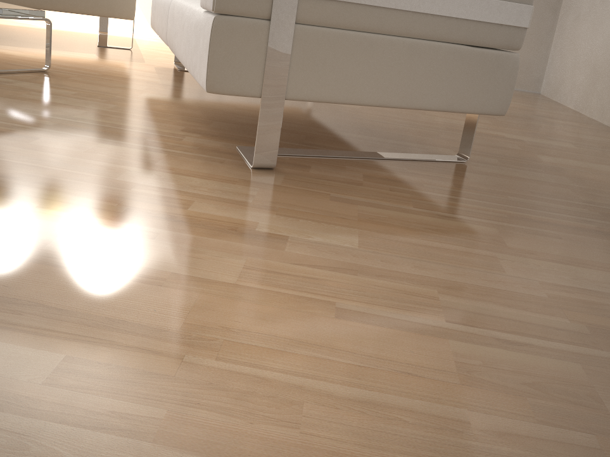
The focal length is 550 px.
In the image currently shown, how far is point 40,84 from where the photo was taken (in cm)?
198

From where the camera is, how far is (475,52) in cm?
147

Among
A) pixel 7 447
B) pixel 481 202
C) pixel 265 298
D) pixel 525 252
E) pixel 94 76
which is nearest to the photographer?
pixel 7 447

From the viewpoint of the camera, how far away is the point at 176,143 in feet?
4.98

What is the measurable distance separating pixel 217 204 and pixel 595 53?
300cm

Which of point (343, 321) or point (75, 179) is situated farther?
point (75, 179)

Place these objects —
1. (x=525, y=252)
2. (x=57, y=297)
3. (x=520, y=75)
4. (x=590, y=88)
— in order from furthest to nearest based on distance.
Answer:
(x=520, y=75)
(x=590, y=88)
(x=525, y=252)
(x=57, y=297)

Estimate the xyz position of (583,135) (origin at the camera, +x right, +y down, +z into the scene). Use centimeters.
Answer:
(132, -44, 260)

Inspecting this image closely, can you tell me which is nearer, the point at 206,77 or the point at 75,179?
the point at 75,179

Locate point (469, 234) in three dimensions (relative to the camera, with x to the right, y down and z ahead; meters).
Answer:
(0.35, 0.01, 1.20)

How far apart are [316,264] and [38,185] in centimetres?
59

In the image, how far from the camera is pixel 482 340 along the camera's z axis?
2.71 feet

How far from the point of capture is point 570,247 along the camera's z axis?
1.22 m

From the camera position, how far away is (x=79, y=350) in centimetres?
68

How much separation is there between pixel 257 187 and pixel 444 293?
0.52 meters

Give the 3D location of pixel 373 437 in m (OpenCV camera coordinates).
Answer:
(0.07, 0.22, 0.63)

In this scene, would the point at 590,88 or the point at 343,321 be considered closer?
the point at 343,321

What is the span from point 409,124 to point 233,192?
4.04ft

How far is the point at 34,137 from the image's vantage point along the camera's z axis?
4.57 feet

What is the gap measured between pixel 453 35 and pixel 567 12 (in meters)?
2.87

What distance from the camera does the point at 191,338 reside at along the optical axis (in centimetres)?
73

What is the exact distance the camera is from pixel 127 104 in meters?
1.88

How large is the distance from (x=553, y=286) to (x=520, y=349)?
0.26 meters
